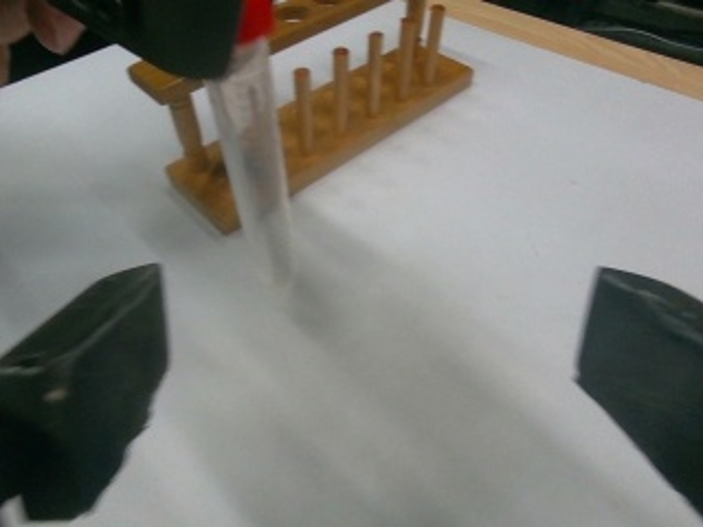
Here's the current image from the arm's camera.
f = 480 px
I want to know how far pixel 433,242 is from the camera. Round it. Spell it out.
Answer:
Twenty-eight centimetres.
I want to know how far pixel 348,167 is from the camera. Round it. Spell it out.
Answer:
Thirty-three centimetres.
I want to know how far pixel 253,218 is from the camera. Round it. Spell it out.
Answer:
Fourteen centimetres.
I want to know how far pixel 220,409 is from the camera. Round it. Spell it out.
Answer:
Twenty-two centimetres.
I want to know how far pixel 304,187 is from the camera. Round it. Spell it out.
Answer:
Thirty-one centimetres.
